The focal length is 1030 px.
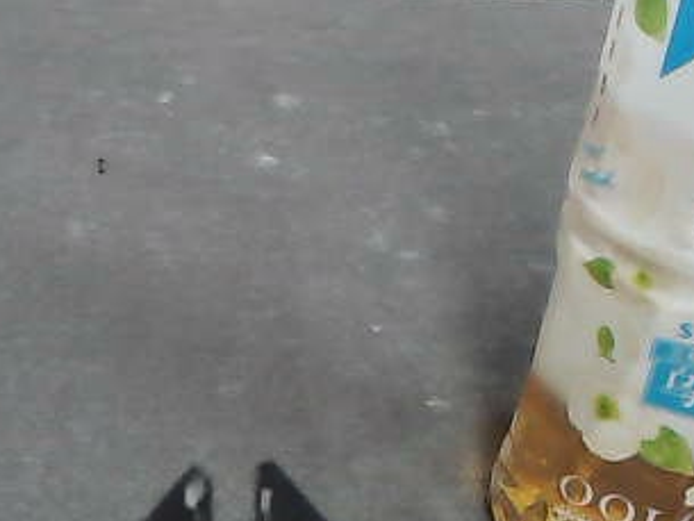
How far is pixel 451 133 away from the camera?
0.54 meters

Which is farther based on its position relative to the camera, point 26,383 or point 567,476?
point 26,383

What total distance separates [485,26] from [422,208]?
0.27 metres

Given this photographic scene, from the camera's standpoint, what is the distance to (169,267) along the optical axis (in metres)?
0.40

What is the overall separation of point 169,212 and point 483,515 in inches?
7.73

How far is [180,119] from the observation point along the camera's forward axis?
51.8cm

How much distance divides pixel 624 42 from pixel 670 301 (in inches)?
2.19

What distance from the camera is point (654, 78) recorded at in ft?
0.70

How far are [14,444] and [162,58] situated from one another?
1.083 feet

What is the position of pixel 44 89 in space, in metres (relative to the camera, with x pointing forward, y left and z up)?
(0.532, 0.160, 0.090)

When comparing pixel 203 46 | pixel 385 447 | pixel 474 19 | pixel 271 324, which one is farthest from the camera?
pixel 474 19

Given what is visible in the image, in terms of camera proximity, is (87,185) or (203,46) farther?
(203,46)

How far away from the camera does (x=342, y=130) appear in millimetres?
524

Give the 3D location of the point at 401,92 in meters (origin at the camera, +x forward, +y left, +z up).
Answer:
(0.576, -0.030, 0.093)

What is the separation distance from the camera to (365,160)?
498mm

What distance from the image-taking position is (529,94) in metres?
0.59

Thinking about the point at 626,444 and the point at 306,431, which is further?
the point at 306,431

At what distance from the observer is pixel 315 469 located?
0.31 m

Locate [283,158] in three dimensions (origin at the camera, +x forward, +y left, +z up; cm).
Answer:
(49.1, 3.0, 4.9)

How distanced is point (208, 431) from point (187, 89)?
27.4cm

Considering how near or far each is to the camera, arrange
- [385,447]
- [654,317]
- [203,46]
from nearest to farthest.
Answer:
[654,317], [385,447], [203,46]

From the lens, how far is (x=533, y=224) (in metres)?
0.46

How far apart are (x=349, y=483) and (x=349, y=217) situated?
0.536 ft
